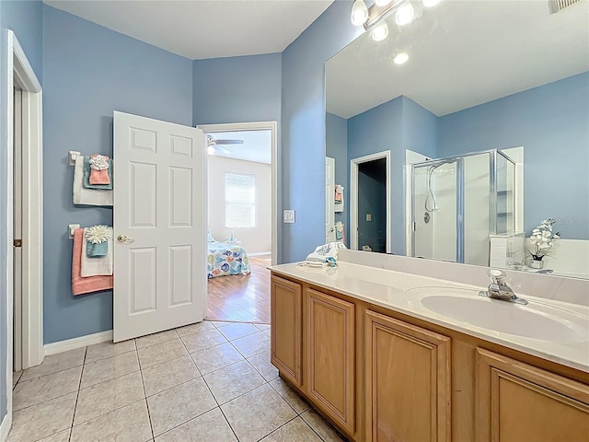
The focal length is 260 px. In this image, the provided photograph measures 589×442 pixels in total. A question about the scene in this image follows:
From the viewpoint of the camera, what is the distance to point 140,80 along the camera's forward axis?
96.1 inches

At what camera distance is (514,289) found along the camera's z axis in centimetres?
107

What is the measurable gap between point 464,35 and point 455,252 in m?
1.06

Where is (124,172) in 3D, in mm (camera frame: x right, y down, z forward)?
(-1468, -418, 2213)

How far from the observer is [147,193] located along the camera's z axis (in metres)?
2.33

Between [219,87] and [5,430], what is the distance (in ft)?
9.44

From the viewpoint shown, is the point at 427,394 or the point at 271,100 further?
the point at 271,100

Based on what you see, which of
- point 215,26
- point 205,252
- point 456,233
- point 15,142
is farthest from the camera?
point 205,252

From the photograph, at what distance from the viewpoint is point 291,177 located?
2.43 meters

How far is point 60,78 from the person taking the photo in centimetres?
207

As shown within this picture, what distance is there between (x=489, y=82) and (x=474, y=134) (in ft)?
0.77

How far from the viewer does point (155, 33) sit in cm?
233

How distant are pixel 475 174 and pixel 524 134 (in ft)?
0.75

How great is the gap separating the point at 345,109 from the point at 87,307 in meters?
2.66

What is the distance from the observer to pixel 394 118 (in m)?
1.59

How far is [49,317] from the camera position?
6.71 feet

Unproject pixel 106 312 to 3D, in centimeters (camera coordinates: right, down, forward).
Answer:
(-167, 81, 227)

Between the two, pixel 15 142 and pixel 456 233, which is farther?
pixel 15 142

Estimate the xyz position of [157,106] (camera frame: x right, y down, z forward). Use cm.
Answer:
(-135, -113, 253)

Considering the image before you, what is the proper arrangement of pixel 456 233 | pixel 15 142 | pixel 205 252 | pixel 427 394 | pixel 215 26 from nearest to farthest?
pixel 427 394 → pixel 456 233 → pixel 15 142 → pixel 215 26 → pixel 205 252

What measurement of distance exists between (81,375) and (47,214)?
1.24m

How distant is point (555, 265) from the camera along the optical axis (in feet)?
3.31

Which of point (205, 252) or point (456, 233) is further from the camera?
point (205, 252)
